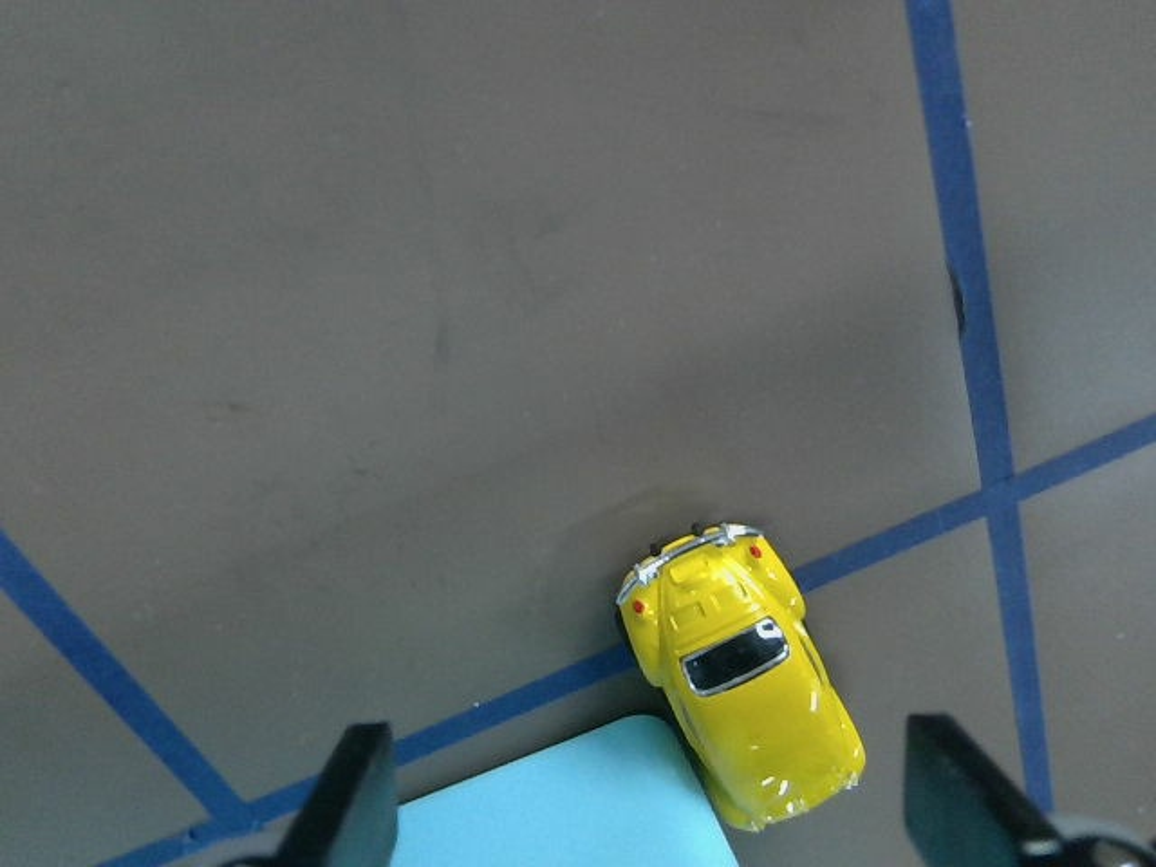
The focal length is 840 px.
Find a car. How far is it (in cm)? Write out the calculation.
Location: (712, 609)
Endpoints: (671, 707), (810, 638)
Size in pixels = √((810 - 671)² + (707 - 638)²) = 155 px
Real size ≈ 4.0 cm
Depth = focal length × real size / size in pixels = 840 × 4.0 / 155 = 21.7 cm
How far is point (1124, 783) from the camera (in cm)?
31.4
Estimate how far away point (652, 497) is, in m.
0.219
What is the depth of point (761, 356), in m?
0.206
